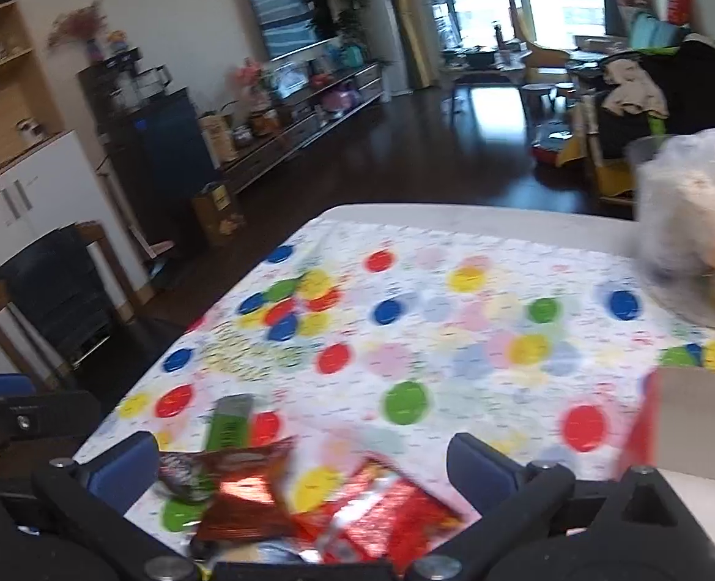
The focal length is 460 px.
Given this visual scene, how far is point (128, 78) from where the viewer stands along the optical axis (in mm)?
2139

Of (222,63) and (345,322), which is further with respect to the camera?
(222,63)

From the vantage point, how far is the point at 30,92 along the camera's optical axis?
164.1 centimetres

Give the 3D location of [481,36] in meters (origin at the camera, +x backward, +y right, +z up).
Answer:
(-4.112, 1.340, 2.645)

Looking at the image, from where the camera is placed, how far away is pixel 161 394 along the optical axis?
489 millimetres

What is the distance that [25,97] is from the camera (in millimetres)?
1665

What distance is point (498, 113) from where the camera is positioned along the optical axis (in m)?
3.475

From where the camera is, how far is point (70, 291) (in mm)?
1083

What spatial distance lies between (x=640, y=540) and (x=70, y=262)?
1.323 metres

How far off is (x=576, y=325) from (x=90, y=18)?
2625 mm

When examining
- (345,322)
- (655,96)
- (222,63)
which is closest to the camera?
(345,322)

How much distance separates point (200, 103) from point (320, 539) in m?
3.042

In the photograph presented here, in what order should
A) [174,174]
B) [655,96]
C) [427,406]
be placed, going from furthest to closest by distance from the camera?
[174,174] > [655,96] > [427,406]

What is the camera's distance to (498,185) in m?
2.388

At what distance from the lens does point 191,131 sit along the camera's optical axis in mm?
2300

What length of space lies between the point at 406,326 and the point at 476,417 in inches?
5.82

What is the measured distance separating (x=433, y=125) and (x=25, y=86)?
287.2 centimetres

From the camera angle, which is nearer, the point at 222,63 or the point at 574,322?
the point at 574,322

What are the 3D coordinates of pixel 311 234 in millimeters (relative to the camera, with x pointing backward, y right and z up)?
(-727, -73, 90)

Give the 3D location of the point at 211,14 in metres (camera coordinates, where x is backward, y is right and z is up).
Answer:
(-2.707, -0.966, 1.992)

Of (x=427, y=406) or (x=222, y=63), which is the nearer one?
(x=427, y=406)

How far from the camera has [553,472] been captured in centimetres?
8.4

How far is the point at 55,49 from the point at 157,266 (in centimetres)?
137.1
